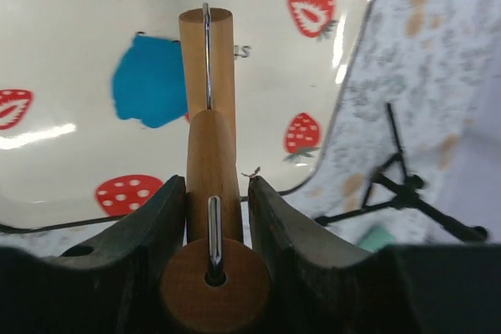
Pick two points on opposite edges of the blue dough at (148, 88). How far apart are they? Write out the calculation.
Actual size ≈ 8.2 cm
Edge pixels: (143, 35), (152, 127)
Size in pixels = √((152 - 143)² + (127 - 35)²) = 92 px
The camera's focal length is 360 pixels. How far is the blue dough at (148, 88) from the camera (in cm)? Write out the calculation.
Distance from the camera = focal length · actual size / size in pixels = 360 · 8.2 / 92 = 32.1 cm
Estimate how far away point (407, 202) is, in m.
0.464
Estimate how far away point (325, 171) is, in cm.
47.3
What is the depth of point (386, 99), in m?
0.464
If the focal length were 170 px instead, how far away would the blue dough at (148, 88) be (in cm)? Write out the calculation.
Distance from the camera = focal length · actual size / size in pixels = 170 · 8.2 / 92 = 15.2 cm
